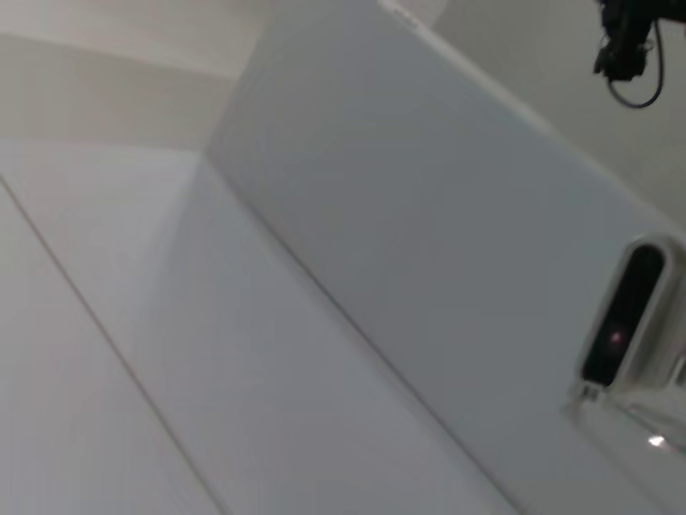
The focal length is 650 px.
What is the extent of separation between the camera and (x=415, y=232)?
0.82 metres

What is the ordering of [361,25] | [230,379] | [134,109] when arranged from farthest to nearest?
[134,109], [361,25], [230,379]

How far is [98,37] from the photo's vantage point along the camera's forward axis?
3.838 ft

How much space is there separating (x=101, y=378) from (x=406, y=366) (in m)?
0.39

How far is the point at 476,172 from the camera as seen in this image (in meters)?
0.77

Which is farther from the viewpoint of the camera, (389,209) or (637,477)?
(389,209)

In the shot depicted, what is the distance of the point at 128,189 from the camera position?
2.854ft

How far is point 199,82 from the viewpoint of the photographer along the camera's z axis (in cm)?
124.5

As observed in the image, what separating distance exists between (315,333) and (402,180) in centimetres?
22.3

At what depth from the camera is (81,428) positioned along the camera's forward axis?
0.57 m

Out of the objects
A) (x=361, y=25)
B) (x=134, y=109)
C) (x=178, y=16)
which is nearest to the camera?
(x=361, y=25)

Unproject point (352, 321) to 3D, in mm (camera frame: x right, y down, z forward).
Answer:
(22, 83, 882)

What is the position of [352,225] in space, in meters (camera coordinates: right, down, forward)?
(0.022, -0.047, 0.875)

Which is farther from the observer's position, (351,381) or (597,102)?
(597,102)

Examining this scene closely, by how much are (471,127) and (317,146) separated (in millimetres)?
225

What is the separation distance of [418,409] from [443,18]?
80.1 cm

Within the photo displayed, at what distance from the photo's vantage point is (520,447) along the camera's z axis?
0.77 meters

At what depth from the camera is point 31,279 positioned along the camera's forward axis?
2.201 feet

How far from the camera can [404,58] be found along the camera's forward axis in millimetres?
803

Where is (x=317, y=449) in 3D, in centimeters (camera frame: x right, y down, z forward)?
(-1.9, 19.8, 68.9)

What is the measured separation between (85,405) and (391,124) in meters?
0.48

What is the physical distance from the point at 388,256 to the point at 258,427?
289mm

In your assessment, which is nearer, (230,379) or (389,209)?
(230,379)
